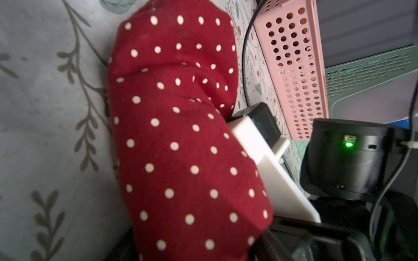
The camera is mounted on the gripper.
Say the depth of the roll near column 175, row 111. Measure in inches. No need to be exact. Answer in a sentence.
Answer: The roll near column 175, row 111 has a depth from the camera of 3 inches.
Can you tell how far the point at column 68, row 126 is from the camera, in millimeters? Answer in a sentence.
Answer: The z-distance from the camera to the point at column 68, row 126 is 71 millimeters.
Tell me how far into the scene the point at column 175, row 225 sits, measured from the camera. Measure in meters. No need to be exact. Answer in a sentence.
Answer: In this image, the depth of the point at column 175, row 225 is roughly 0.07 meters.
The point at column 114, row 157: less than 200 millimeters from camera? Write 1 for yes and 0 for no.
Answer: 1
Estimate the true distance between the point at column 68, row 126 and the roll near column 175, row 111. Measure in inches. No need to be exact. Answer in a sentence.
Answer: In the real scene, the point at column 68, row 126 and the roll near column 175, row 111 are separated by 2 inches, point to point.
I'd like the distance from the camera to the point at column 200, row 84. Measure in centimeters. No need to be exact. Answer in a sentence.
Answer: The point at column 200, row 84 sits 10 centimeters from the camera.
